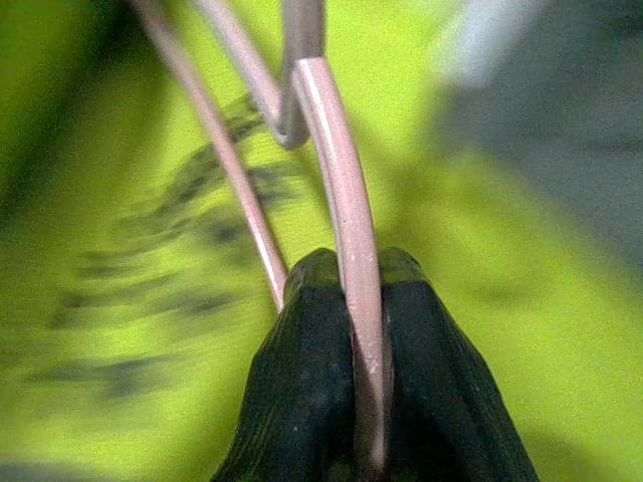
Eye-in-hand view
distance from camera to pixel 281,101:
9 centimetres
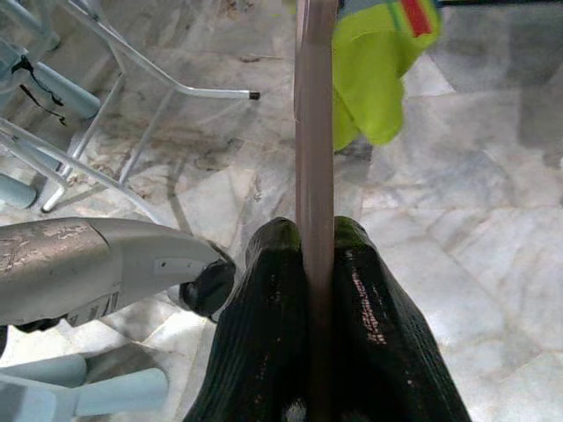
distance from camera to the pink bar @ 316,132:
8 centimetres
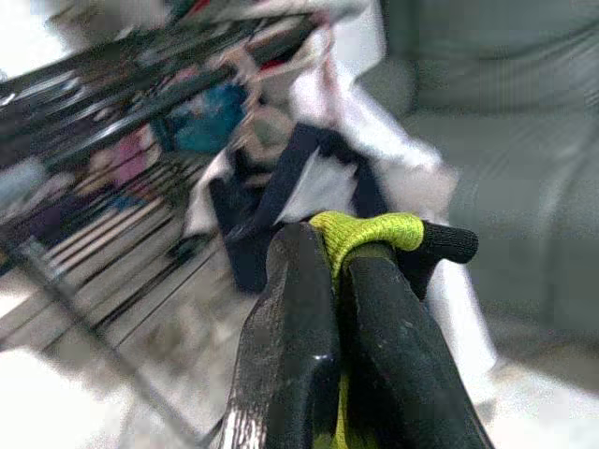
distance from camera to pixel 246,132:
50 centimetres
